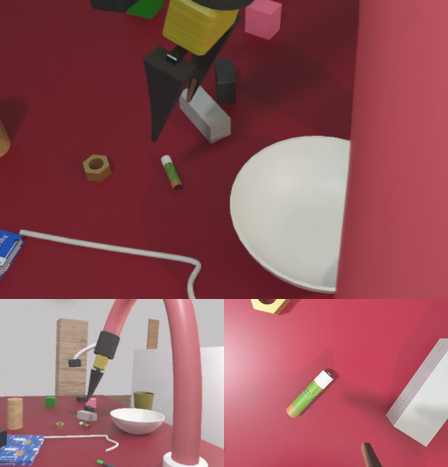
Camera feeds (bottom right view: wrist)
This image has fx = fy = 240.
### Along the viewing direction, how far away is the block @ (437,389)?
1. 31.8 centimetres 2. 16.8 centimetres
2.

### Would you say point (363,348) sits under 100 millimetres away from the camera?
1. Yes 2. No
2.

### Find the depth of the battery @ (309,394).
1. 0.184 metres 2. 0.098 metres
1.

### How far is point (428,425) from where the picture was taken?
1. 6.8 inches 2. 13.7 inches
1.

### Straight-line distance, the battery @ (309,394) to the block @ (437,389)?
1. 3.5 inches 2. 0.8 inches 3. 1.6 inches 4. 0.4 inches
1.

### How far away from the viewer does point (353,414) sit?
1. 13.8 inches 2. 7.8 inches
2.

